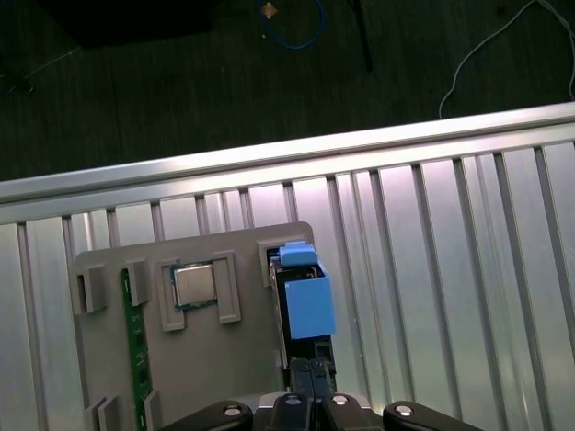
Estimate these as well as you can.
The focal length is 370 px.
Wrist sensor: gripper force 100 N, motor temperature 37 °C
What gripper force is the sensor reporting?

The gripper force is reported as 100 N.

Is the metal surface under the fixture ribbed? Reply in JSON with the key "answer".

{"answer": "yes"}

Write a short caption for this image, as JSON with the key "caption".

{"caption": "A robot gripper over a grey fixture holding computer parts on a ribbed metal surface"}

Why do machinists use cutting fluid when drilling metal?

It cools and lubricates the cut, so the drill bit lasts longer and the hole comes out cleaner.

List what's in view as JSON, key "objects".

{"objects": ["grey holder plate", "processor chip", "green circuit board stick", "part with blue pieces", "black gripper", "ribbed metal table", "dark floor", "cables"]}

Report the depth difference of the square processor chip at (194, 285) with respect to the point at (304, 301).

0.14 metres.

